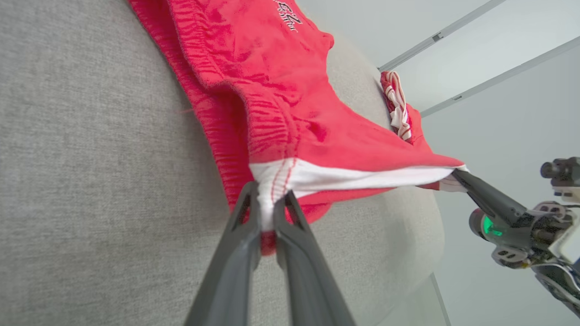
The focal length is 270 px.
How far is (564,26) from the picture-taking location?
1.063m

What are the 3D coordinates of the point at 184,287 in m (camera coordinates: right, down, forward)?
(-0.057, 0.068, 0.142)

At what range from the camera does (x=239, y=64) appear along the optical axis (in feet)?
0.579

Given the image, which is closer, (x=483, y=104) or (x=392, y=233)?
(x=392, y=233)

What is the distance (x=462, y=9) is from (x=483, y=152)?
60.6cm

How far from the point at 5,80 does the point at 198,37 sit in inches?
3.96

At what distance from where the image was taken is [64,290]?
102 millimetres

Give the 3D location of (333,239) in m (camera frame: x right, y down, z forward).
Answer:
(0.041, 0.073, 0.257)

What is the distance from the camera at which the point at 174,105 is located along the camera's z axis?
171 mm

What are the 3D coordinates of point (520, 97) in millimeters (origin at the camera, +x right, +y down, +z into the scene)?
(975, -277, 1168)

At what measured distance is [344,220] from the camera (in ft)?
0.932

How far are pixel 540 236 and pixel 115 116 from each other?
0.378 m

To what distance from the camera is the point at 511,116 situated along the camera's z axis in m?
1.182

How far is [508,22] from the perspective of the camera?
1157mm

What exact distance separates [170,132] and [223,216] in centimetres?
6.3

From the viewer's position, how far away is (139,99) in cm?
15.3

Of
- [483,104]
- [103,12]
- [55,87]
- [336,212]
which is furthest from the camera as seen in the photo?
[483,104]

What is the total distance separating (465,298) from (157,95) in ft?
4.534

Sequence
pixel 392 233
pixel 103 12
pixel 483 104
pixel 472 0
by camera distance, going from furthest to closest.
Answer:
pixel 483 104 → pixel 472 0 → pixel 392 233 → pixel 103 12

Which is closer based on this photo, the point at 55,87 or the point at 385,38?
the point at 55,87

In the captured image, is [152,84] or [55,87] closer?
[55,87]

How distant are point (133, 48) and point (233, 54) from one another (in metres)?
0.062

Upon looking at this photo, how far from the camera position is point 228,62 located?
0.174 metres
